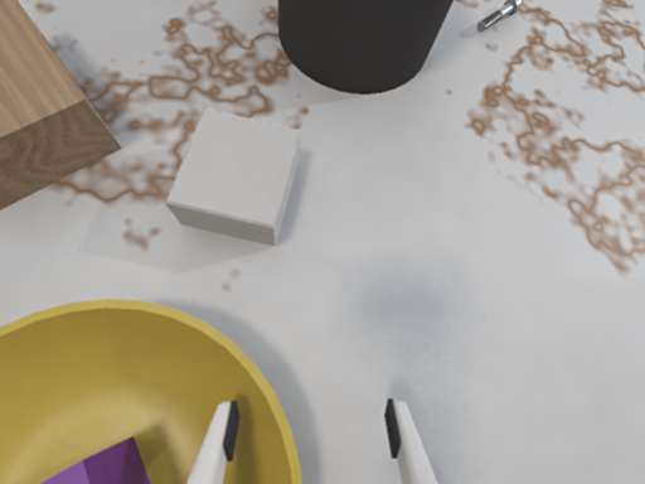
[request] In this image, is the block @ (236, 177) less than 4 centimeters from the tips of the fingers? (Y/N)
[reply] N
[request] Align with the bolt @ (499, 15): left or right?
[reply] Pretty sure it's right.
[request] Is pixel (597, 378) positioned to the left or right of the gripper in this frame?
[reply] Pretty sure it's right.
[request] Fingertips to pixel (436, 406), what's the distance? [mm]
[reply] About 58 millimeters from pixel (436, 406).
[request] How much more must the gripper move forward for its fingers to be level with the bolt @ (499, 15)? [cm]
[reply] It's 18.6 centimeters.
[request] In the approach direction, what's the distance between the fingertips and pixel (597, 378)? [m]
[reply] 0.025 meters or so.
